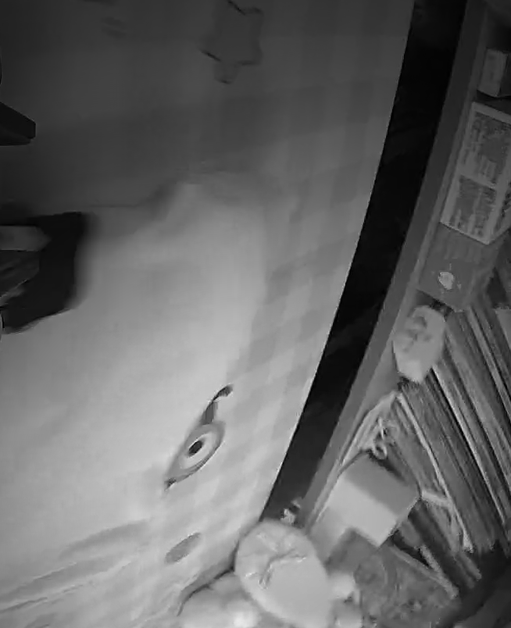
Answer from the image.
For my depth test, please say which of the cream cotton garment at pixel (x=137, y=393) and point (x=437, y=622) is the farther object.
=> I think point (x=437, y=622).
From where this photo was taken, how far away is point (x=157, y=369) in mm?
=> 251 mm from the camera.
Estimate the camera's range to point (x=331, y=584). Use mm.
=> Looks like 548 mm.
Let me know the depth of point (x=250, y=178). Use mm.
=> About 228 mm.
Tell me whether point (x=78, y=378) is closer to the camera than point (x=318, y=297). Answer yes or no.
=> Yes.
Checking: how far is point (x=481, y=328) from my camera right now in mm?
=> It's about 458 mm away.
